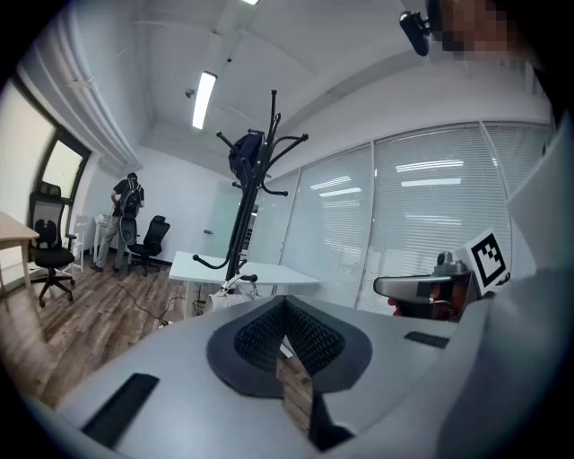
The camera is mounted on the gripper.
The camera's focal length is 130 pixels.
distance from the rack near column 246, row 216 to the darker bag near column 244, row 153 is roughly 0.28 m
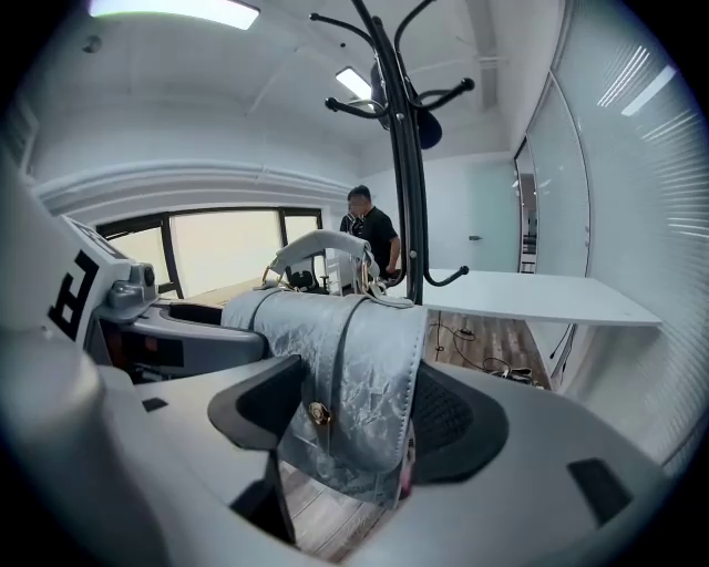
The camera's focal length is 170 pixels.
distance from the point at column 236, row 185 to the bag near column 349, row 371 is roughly 2.51 m
